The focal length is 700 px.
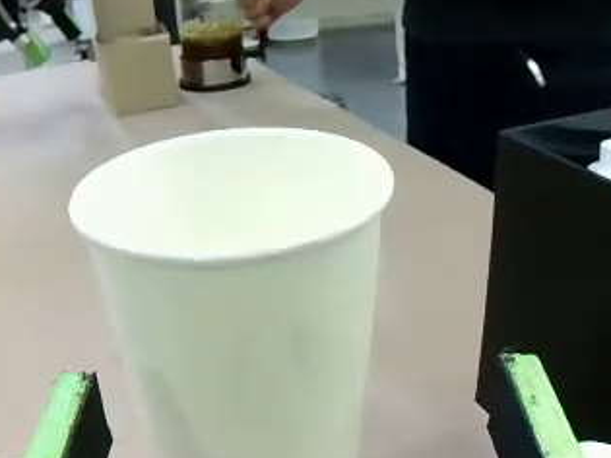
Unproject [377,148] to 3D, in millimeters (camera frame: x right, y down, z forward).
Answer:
(68, -76, 663)

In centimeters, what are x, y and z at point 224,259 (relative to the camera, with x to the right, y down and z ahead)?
(-1.8, 0.7, 15.2)

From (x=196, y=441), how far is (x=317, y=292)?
0.183 ft

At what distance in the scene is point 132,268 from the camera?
15.9cm

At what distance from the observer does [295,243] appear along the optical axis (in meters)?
0.156

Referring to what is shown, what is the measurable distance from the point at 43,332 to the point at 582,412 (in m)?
0.312

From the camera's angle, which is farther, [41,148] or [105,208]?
[41,148]

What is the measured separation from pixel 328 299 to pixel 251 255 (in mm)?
27

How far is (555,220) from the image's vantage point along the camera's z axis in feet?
0.848

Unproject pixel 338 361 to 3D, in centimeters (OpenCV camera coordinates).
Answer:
(0.9, 3.5, 18.2)

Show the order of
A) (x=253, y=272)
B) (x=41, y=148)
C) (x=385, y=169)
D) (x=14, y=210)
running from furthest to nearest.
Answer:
(x=41, y=148) > (x=14, y=210) > (x=385, y=169) > (x=253, y=272)

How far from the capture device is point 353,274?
0.568 feet

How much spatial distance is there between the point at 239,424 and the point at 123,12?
79.3cm

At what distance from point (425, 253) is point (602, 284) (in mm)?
239

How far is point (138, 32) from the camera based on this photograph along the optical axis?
0.869 meters

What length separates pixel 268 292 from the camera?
159 mm

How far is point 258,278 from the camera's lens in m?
0.156

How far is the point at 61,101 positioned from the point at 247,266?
2.722ft

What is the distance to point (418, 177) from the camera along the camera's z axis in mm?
593

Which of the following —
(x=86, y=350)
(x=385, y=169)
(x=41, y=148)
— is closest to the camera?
(x=385, y=169)

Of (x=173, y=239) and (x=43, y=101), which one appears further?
(x=43, y=101)

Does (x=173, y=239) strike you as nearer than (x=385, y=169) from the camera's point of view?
No

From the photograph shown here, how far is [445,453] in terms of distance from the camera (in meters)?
0.309
